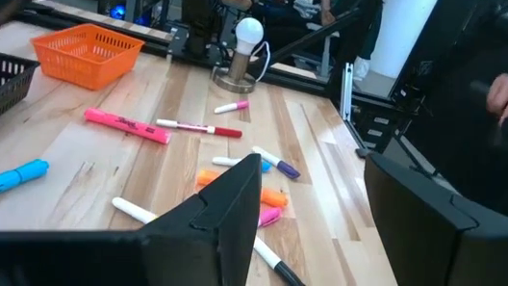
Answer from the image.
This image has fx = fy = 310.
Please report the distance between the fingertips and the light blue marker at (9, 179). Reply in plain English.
Distance from the fingertips to the light blue marker at (9, 179): 34.5 centimetres.
